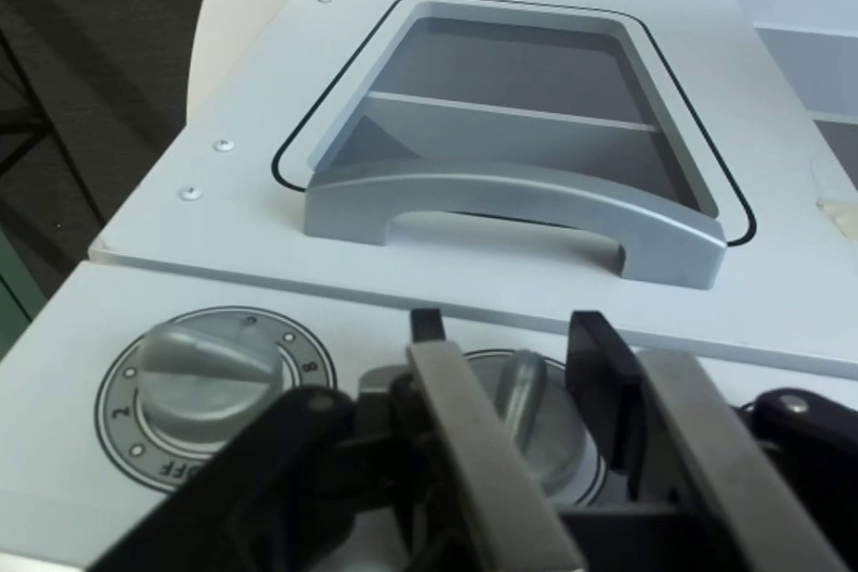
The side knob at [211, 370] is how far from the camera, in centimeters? 15.8 centimeters.
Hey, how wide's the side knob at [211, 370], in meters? 0.033 meters.
